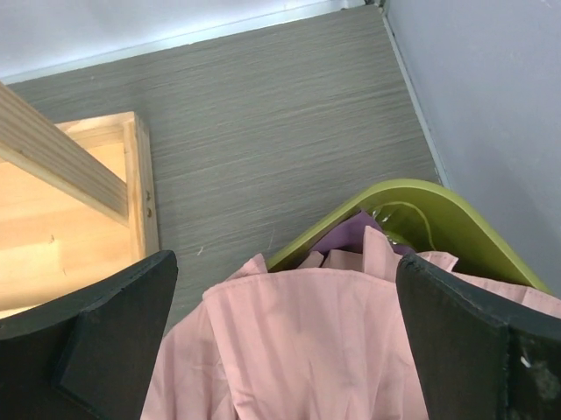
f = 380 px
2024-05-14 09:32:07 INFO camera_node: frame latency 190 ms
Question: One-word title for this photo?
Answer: Laundry

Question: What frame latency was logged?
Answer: 190 ms

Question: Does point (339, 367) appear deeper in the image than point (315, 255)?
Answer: No.

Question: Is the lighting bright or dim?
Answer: The scene is brightly and fairly evenly lit.

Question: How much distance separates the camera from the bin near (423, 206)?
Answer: 35.5 centimetres.

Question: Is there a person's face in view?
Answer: No, no face is visible.

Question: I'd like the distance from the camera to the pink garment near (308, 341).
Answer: 25.9 centimetres.

